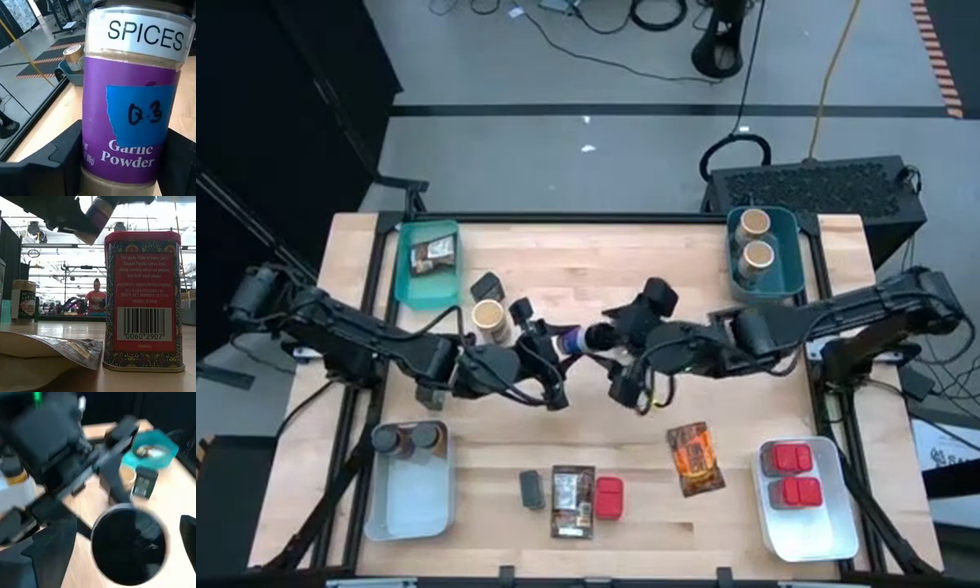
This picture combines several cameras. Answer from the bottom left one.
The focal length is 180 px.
**how far up or down should you move the gripper, in its own frame, to line up on the black lid at (130, 544)? A rough figure will do.**
6 mm down

